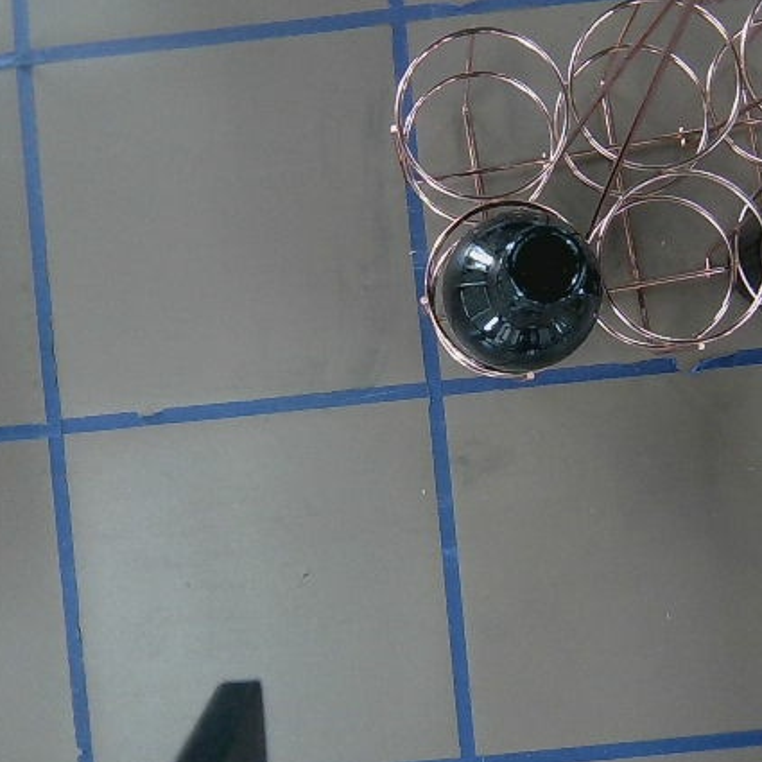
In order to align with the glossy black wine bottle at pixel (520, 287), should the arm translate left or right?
Right, I think.
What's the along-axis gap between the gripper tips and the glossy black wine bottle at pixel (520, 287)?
Still 119mm.
